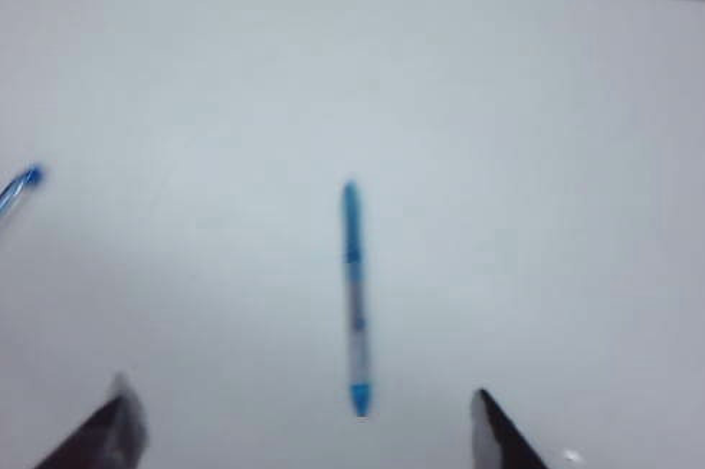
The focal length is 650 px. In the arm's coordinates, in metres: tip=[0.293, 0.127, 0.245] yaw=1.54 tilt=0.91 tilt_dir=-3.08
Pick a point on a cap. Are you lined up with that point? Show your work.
Cap: at (10, 200)
Going straight down, the gripper lands at: (413, 393)
Error right in the image ≈ -0.266 m
Error up in the image ≈ 0.114 m
Image right, in the arm's axes = (cos(yaw), sin(yaw)) = (cos(1.54), sin(1.54)) = (0.031, 1.000)
Image up, in the arm's axes = (-sin(yaw), cos(yaw)) = (-1.000, 0.031)
Move = error right * image right + error up * image up = -0.266 * (0.031, 1.000) + 0.114 * (-1.000, 0.031) = (-0.122, -0.262) m
Goal = tip + move = (0.293, 0.127) + (-0.122, -0.262) = (0.171, -0.135) m
Distance to move = sqrt((-0.122)^2 + (-0.262)^2) = 0.289 m
Lined up (within 0.02 m)? 0.289 >= 0.02, so no
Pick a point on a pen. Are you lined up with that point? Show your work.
Pen: at (353, 301)
Going straight down, the gripper lands at: (413, 393)
Error right in the image ≈ -0.036 m
Error up in the image ≈ 0.050 m
Image right, in the arm's axes = (cos(yaw), sin(yaw)) = (cos(1.54), sin(1.54)) = (0.031, 1.000)
Image up, in the arm's axes = (-sin(yaw), cos(yaw)) = (-1.000, 0.031)
Move = error right * image right + error up * image up = -0.036 * (0.031, 1.000) + 0.050 * (-1.000, 0.031) = (-0.051, -0.034) m
Goal = tip + move = (0.293, 0.127) + (-0.051, -0.034) = (0.242, 0.093) m
Distance to move = sqrt((-0.051)^2 + (-0.034)^2) = 0.061 m
Lined up (within 0.02 m)? 0.061 >= 0.02, so no
